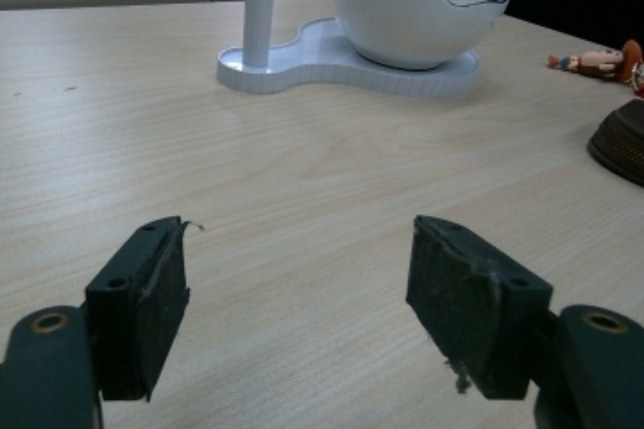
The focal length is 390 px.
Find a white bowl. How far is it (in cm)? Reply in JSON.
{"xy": [410, 33], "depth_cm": 27.9}
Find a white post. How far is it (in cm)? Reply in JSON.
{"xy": [256, 29], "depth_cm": 28.0}
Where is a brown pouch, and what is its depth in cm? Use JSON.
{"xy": [618, 140], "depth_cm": 24.9}
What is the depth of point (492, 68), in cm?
39.2
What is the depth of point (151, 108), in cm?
25.6
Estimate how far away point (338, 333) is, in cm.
14.2
